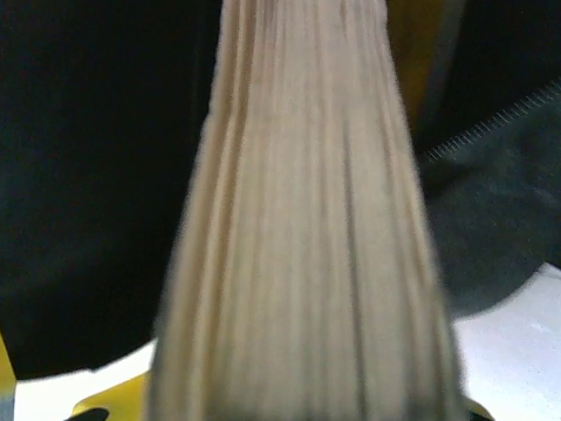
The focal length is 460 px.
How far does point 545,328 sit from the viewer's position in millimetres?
219

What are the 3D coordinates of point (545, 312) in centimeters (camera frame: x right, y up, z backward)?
(12.3, -4.7, -21.7)

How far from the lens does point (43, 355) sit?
0.186m

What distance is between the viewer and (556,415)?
0.744 ft

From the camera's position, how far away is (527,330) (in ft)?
0.748

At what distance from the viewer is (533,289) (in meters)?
0.219

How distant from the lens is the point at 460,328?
270mm

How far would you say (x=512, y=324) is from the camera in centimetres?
23.6

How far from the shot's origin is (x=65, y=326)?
7.64 inches

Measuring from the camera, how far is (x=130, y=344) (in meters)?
0.209
